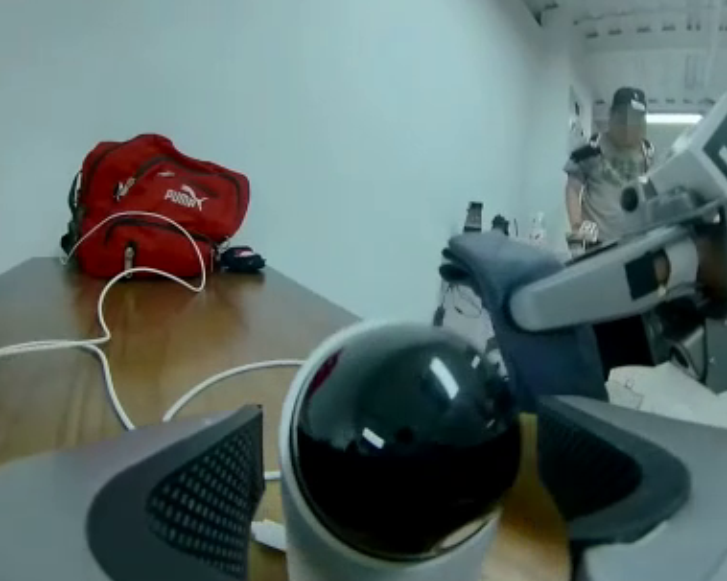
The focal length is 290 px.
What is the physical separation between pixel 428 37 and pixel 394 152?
2.043 ft

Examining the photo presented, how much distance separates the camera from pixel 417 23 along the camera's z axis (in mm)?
970

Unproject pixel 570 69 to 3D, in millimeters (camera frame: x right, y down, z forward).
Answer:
(1660, -1801, 1624)

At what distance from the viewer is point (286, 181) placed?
87.7 centimetres

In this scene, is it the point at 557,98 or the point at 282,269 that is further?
the point at 557,98

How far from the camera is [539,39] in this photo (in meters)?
1.61

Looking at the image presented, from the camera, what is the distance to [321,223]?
3.246 feet

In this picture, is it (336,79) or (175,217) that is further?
(336,79)

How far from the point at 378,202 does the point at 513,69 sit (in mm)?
1491

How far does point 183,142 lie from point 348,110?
560mm

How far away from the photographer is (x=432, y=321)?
1520 mm

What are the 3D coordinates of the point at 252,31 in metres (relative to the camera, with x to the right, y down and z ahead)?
(-0.355, -0.761, 0.658)

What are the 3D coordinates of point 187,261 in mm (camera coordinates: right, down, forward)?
(-332, -50, 506)

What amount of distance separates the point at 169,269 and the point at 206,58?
0.62 metres

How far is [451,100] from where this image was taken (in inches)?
47.51

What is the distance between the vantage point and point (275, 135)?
31.94 inches

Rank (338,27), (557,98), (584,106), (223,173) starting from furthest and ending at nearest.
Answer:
1. (584,106)
2. (557,98)
3. (338,27)
4. (223,173)

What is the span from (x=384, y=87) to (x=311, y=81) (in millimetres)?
320

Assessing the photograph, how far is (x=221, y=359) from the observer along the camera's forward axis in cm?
26.8

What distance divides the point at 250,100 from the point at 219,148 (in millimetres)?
172

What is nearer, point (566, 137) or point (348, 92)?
point (348, 92)

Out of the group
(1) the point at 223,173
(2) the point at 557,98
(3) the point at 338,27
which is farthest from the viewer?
(2) the point at 557,98

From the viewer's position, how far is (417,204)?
1.24 meters
